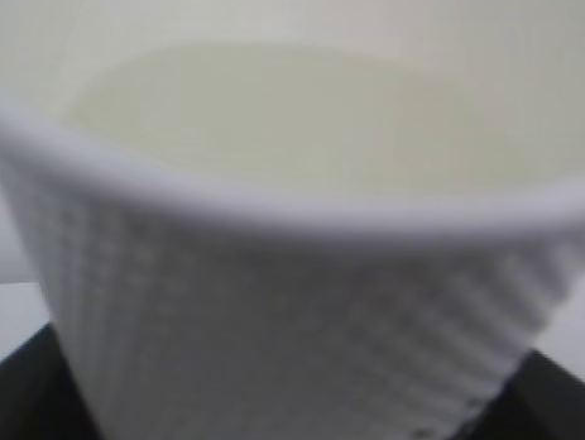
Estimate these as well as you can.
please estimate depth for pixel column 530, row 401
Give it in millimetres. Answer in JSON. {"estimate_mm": 82}
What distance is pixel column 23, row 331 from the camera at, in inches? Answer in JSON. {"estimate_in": 12.2}
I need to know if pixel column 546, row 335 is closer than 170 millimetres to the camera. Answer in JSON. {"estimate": false}
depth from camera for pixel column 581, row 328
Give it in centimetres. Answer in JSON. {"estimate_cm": 35.0}
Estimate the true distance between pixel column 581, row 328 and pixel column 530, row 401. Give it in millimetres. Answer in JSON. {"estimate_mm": 297}
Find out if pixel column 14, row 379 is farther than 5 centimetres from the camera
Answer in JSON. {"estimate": true}
